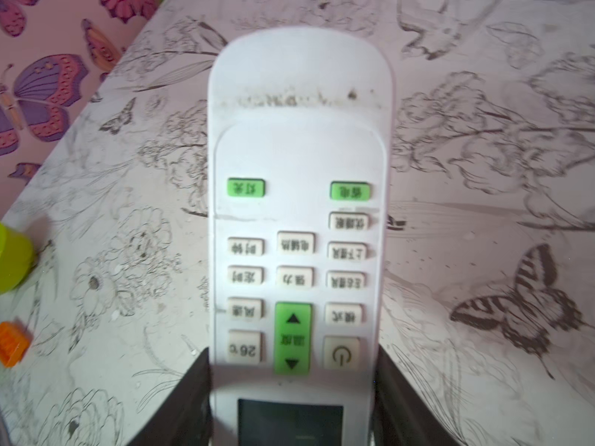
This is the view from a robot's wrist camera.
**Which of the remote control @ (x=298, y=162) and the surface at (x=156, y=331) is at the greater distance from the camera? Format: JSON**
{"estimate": "surface at (x=156, y=331)"}

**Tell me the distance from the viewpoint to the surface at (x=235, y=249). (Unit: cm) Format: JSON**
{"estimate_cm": 7.6}

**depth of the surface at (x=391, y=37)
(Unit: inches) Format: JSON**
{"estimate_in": 12.5}

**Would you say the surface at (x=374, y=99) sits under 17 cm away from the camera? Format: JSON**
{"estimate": true}

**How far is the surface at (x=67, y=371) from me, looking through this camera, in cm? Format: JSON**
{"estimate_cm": 30.7}

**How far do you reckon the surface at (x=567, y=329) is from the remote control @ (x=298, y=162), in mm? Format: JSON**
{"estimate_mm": 240}

